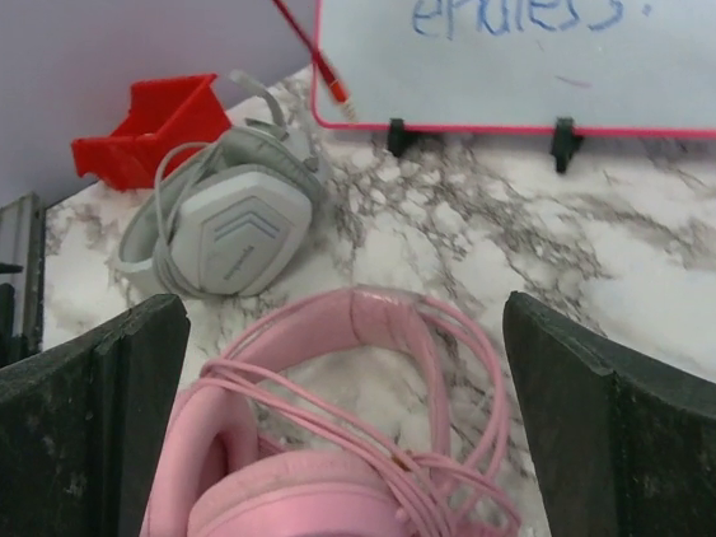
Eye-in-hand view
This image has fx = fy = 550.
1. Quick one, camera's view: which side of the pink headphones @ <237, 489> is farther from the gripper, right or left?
left
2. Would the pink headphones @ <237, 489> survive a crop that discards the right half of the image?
yes
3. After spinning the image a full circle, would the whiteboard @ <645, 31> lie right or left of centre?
right
